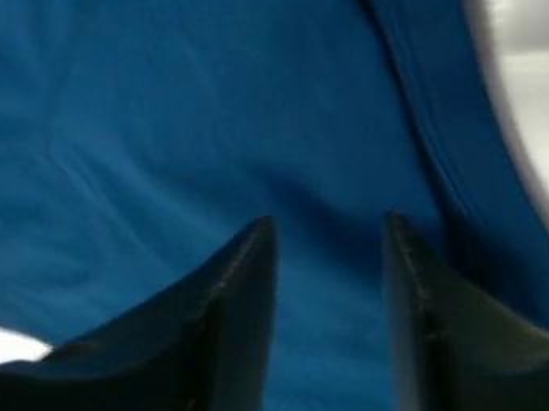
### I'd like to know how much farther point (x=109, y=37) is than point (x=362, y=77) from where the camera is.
My estimate is 4 cm.

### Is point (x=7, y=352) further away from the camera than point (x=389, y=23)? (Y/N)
Y

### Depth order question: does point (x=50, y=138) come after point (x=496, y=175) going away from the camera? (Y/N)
Y

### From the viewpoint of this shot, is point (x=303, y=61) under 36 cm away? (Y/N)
Y

